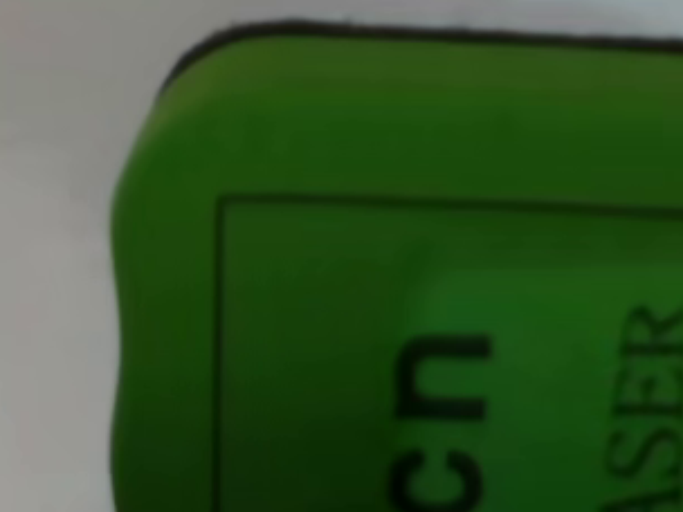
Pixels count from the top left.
Query: Give me the depth of pixel (131,66).
Result: 0.261 m
Query: What's the depth to pixel (39,396)?
Result: 0.274 m
Query: Distance from pixel (131,66) to pixel (59,203)?
Result: 0.030 m
Query: For the log: distance between pixel (82,75) and pixel (90,367)?
Result: 0.057 m
Query: Pixel (39,396) to pixel (219,3), how far?
Result: 0.084 m
Query: How far is pixel (219,3) from where the picture was taken?
Result: 0.260 m
Query: Pixel (12,385) — depth?
Result: 0.273 m
Query: Checking: how far is pixel (90,367) from my camera right now?
Result: 0.274 m
